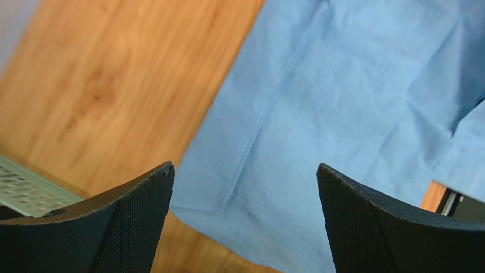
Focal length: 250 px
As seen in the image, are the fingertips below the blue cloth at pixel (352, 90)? yes
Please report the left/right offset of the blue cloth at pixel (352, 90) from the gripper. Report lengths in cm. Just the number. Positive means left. -16.2
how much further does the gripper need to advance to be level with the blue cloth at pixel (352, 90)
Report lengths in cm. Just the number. 21.6
